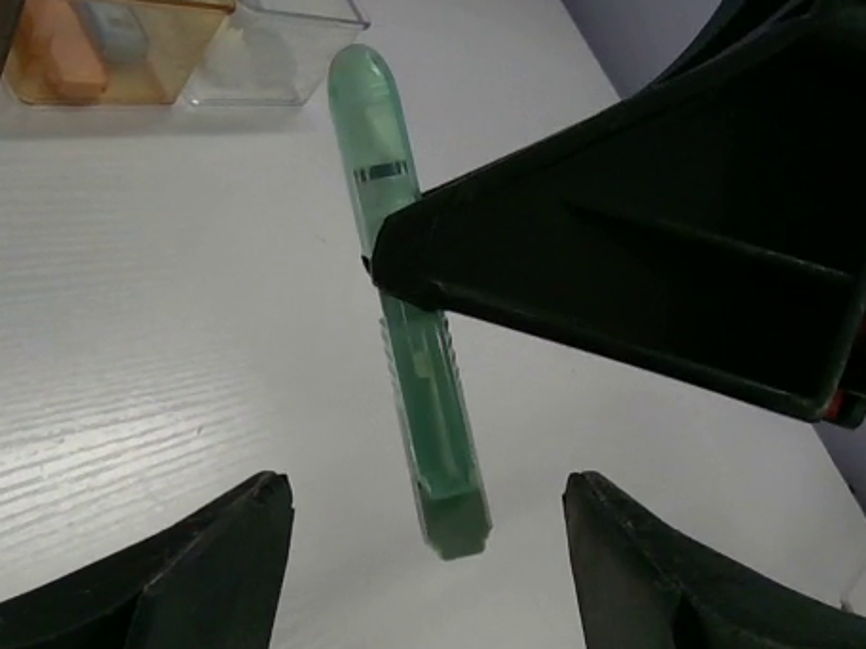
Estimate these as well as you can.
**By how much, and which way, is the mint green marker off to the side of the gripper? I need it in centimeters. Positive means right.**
-1.0

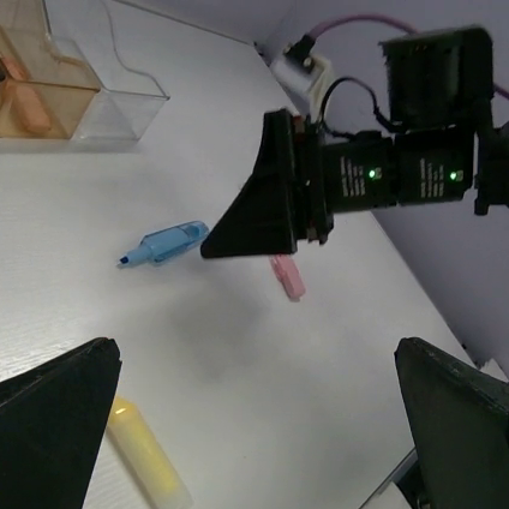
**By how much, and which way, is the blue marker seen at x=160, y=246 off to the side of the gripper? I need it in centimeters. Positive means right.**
-9.7

